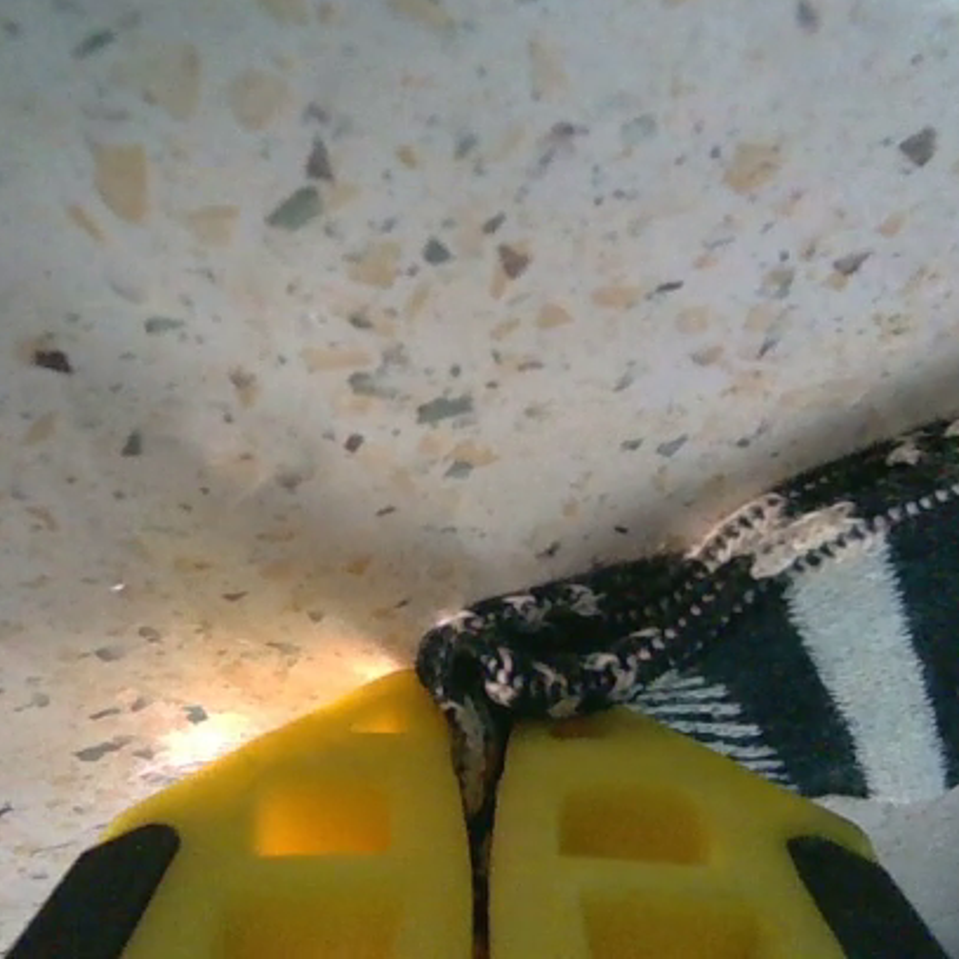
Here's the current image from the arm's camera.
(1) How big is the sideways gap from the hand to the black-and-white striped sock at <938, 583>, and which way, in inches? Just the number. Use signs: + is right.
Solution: 1.7
